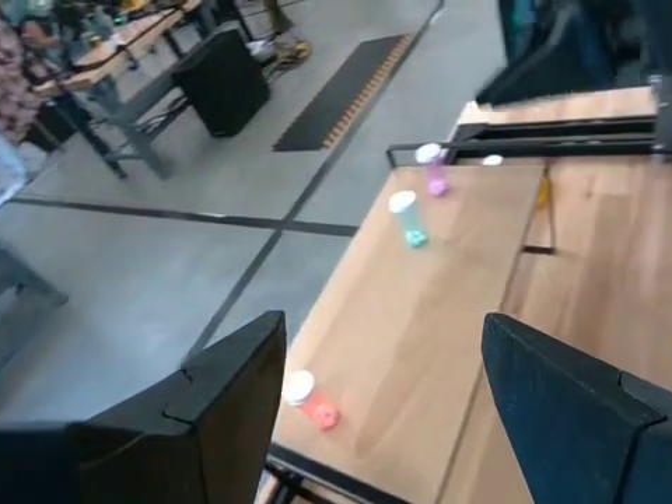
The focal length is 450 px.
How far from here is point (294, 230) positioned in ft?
7.771

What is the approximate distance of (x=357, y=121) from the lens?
289.9 centimetres

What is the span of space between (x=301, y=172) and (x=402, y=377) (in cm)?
242.2

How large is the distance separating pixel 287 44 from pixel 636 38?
4294 mm

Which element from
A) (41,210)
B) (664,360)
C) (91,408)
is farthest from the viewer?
(41,210)

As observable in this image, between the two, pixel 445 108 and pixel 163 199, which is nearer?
pixel 445 108

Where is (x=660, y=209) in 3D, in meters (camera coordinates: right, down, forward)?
(0.432, -0.057, 0.584)

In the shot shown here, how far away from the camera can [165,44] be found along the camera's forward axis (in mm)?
3580

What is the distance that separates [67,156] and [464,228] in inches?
203.41

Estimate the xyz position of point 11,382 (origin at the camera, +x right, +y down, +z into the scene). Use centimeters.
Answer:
(-172.8, 69.9, 245.0)

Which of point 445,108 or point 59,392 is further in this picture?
point 445,108

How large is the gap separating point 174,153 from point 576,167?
3.499 m

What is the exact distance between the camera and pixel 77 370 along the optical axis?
7.531 ft

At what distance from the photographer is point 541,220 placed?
65.3 centimetres

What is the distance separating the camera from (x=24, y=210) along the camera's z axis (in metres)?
4.171

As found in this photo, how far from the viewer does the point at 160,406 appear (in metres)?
0.062

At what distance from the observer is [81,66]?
9.674 ft

